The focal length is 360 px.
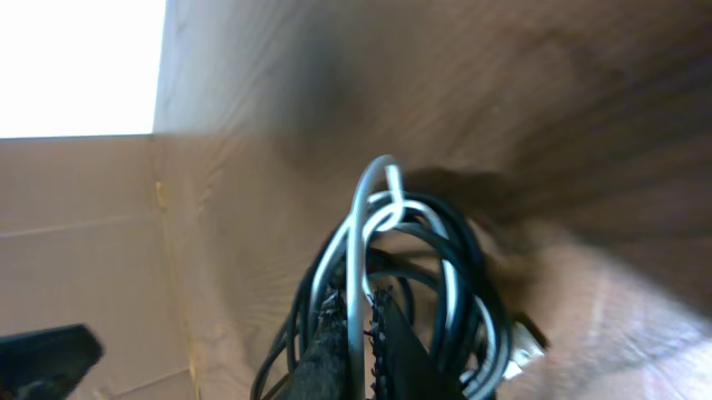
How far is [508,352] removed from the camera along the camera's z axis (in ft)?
0.399

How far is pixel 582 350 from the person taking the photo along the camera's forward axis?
4.37 inches

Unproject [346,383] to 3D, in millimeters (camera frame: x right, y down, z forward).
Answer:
(-1, 34, 65)

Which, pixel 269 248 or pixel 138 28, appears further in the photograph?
pixel 138 28

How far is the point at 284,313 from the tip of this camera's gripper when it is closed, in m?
0.242

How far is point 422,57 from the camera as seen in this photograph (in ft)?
0.489

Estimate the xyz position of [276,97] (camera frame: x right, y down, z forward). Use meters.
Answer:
(-0.058, -0.077, 0.272)

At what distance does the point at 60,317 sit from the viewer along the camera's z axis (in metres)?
0.759

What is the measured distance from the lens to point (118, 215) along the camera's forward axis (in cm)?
85.7

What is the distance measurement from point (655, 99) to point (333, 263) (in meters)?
0.128

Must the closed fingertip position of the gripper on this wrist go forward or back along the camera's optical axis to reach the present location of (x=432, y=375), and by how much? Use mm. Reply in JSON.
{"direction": "back", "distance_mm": 34}

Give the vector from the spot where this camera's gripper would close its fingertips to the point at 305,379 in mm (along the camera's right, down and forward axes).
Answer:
(-8, -3, -32)

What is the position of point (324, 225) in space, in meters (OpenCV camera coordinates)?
(-0.018, 0.017, 0.235)

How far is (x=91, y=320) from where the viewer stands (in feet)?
2.569

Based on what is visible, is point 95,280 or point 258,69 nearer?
point 258,69

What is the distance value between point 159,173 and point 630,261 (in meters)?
0.976

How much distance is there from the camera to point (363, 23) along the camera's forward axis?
0.580 ft

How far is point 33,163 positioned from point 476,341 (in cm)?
102.1

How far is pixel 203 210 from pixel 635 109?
1.768 feet

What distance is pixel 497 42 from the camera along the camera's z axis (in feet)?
0.395

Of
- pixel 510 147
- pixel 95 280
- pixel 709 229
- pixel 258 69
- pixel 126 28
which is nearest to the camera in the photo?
pixel 709 229

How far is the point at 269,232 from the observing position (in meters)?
0.321

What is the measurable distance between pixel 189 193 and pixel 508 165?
1.913ft

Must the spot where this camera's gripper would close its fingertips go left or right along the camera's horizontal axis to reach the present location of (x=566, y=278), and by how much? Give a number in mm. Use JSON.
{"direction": "right", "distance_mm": 67}

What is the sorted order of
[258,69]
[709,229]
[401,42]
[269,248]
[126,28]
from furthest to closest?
[126,28], [269,248], [258,69], [401,42], [709,229]

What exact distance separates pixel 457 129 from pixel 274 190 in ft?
0.629

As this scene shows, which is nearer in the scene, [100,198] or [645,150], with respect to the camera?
[645,150]
